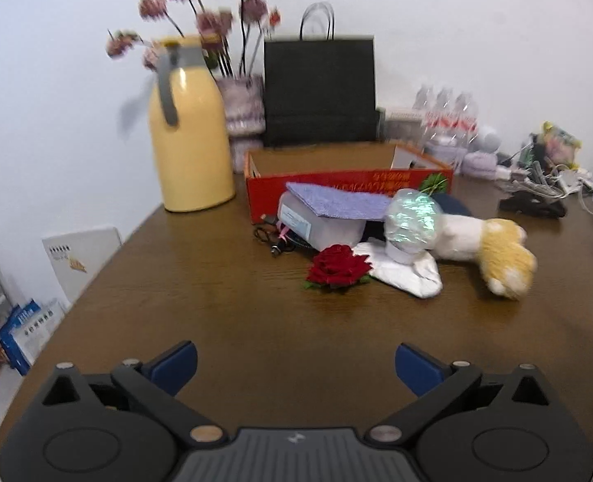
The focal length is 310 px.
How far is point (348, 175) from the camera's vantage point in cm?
40.9

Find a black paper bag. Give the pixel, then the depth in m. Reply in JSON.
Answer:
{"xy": [319, 93], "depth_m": 0.629}

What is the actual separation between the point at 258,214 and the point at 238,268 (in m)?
0.114

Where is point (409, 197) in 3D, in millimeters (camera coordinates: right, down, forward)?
(113, -45, 288)

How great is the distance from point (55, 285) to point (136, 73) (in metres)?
0.936

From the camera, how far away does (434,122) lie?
2.289ft

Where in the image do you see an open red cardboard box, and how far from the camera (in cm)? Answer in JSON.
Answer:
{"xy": [338, 179], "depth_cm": 41.1}

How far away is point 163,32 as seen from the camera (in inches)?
24.61

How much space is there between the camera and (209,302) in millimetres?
284

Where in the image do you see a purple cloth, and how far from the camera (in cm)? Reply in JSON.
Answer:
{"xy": [334, 206], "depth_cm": 31.2}

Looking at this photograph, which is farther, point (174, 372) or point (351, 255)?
point (351, 255)

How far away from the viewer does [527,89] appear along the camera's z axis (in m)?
0.650

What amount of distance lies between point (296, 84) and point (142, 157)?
1.609ft

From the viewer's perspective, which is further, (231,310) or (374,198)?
(374,198)

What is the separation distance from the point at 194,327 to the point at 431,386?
0.702 ft

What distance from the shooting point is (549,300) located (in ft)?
0.803

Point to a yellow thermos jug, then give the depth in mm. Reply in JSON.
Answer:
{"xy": [188, 140], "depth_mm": 450}

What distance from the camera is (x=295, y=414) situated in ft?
0.576

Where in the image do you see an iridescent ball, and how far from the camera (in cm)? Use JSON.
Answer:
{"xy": [413, 221], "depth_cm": 27.7}

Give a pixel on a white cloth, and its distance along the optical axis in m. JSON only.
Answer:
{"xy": [408, 272], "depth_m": 0.286}

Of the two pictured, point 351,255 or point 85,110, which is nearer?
point 351,255

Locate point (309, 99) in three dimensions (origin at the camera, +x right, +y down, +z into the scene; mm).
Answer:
(28, -322, 637)

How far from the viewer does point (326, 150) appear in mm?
607
